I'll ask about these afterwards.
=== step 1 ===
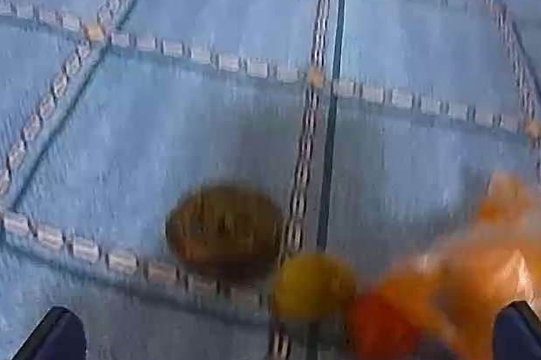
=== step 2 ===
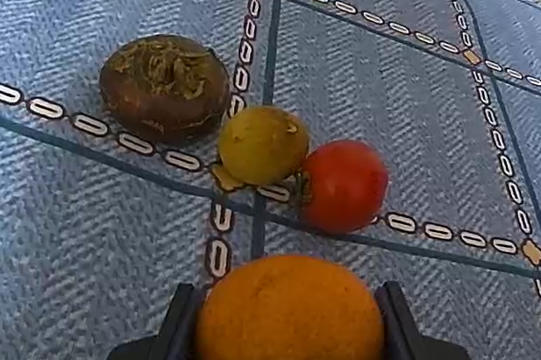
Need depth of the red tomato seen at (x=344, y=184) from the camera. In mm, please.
156 mm

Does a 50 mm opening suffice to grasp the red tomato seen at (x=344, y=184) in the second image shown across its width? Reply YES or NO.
YES

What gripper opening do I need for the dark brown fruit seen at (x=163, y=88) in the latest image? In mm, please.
41 mm

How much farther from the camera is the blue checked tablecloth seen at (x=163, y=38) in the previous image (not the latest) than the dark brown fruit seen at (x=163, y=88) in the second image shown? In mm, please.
128 mm

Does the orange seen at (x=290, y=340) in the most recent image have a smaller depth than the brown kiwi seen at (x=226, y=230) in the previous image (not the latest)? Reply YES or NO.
YES

